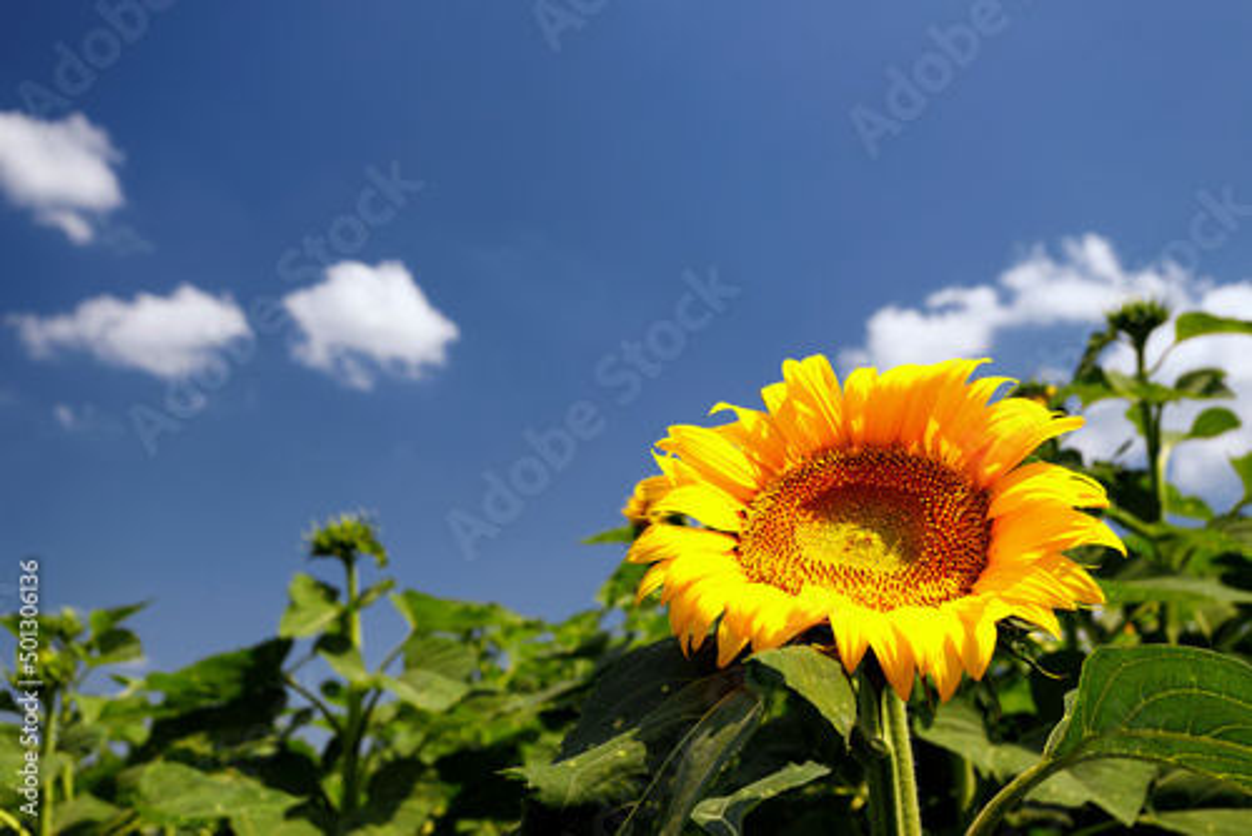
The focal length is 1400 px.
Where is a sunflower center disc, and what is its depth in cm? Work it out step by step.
Position in the image: (870, 529)
Endpoints: (744, 526), (990, 531)
Apparent size = √((990 − 744)² + (531 − 526)²) = 246 px
Real size ≈ 13.3 cm
Distance from the camera = focal length × real size / apparent size = 1400 × 13.3 / 246 = 75.7 cm
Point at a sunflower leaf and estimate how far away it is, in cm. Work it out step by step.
Position in the image: (810, 682)
Endpoints: (752, 654), (855, 709)
Apparent size = √((855 − 752)² + (709 − 654)²) = 117 px
Real size ≈ 5.0 cm
Distance from the camera = focal length × real size / apparent size = 1400 × 5.0 / 117 = 59.8 cm
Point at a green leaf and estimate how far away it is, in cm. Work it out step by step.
Position in the image: (649, 732)
Endpoints: (539, 797), (742, 677)
Apparent size = √((742 − 539)² + (797 − 677)²) = 236 px
Real size ≈ 10.8 cm
Distance from the camera = focal length × real size / apparent size = 1400 × 10.8 / 236 = 64.1 cm
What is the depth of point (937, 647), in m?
0.653
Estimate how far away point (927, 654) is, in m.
0.650
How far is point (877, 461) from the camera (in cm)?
79.7
